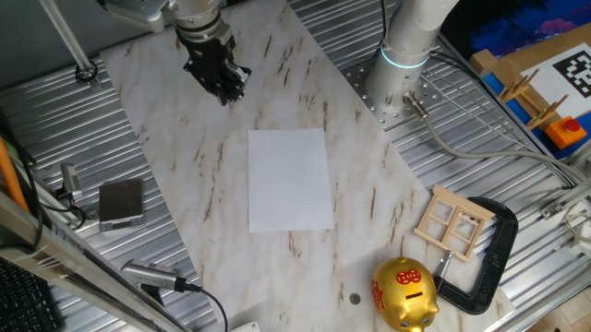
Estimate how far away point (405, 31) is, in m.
0.985
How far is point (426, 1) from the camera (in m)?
0.878
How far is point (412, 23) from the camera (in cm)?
95.7
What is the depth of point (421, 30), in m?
0.968
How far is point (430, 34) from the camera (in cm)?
98.7
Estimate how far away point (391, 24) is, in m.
1.015
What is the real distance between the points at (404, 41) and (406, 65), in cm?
7.9
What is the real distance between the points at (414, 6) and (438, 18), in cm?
7.1
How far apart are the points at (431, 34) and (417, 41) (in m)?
0.034
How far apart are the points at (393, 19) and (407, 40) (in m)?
0.059
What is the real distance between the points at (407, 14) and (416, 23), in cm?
2.8
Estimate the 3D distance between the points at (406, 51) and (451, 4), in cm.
15.0
